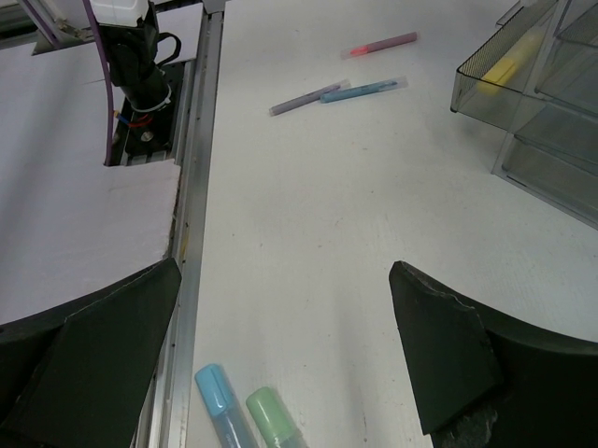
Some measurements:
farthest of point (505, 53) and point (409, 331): Point (505, 53)
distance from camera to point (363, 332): 33.7 cm
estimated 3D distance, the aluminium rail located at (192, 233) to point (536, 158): 37.7 cm
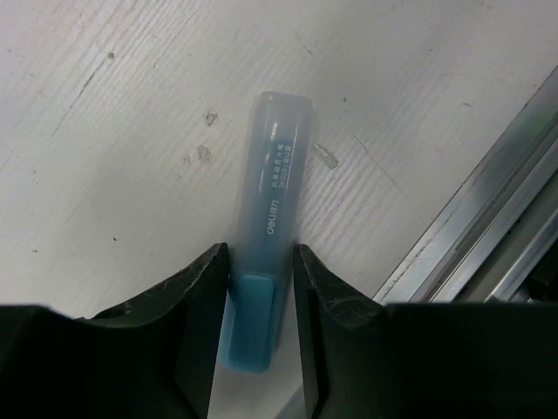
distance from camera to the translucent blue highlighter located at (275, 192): 14.1 cm
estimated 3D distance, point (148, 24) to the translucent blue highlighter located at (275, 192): 8.7 cm
